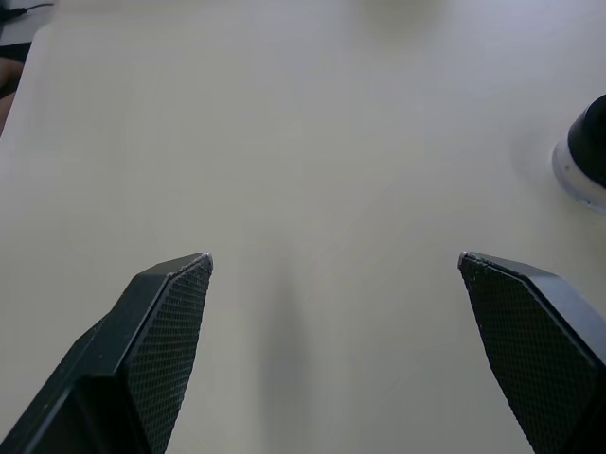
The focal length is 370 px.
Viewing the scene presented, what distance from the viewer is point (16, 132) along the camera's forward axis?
0.24m

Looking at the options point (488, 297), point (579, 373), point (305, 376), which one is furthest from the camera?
point (305, 376)

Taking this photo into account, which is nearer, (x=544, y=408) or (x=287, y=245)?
(x=544, y=408)

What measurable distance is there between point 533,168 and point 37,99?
0.993 ft

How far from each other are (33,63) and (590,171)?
34.9cm

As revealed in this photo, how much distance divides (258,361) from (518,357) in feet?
0.33

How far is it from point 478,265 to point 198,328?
69mm

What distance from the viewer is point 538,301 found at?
68mm

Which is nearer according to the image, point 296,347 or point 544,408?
point 544,408

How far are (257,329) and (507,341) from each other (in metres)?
0.10

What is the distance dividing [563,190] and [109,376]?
0.613 ft

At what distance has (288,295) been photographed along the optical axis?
0.525 ft

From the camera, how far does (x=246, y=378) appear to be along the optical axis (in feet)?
0.47

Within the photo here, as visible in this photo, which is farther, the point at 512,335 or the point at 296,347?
the point at 296,347

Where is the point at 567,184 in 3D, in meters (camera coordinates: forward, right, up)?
(0.162, 0.117, 0.018)

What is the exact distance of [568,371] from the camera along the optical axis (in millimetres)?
61

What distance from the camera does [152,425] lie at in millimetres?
63

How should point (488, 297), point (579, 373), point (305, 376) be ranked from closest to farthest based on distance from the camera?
1. point (579, 373)
2. point (488, 297)
3. point (305, 376)

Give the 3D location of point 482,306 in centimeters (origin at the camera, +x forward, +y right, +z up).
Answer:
(8.9, 4.3, -1.9)

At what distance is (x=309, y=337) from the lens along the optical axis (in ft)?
0.49

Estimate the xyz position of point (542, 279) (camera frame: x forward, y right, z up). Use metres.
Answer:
(0.073, 0.047, -0.011)

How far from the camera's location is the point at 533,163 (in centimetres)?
17.3

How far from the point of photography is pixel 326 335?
0.492 feet
